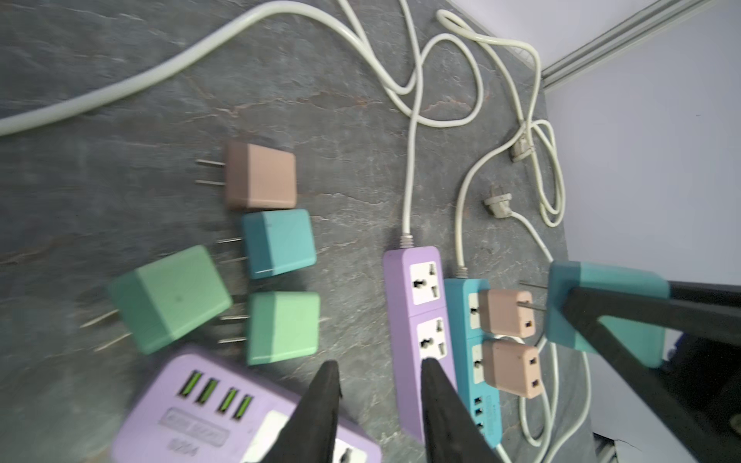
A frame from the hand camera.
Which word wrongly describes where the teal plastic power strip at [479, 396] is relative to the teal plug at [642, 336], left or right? Right.
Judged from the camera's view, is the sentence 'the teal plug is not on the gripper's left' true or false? True.
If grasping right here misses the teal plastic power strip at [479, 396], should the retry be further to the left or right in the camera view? Right.
